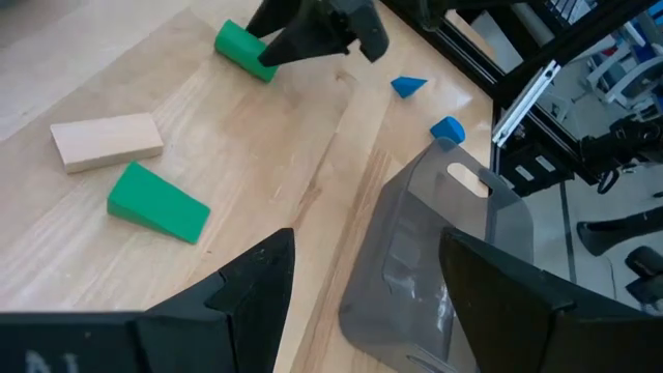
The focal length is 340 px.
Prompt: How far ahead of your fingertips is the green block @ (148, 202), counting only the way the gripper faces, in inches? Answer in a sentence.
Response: Measured along the approach axis, the fingertips are short of the green block @ (148, 202) by 4.1 in.

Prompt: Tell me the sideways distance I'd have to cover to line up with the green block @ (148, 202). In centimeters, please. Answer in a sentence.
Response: The side-to-side move that centers the gripper on the green block @ (148, 202) is 13.2 cm to the left.

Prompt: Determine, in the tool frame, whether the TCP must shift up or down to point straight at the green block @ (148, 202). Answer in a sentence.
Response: For pointing at the green block @ (148, 202), the required vertical shift in the gripper's own frame is down.

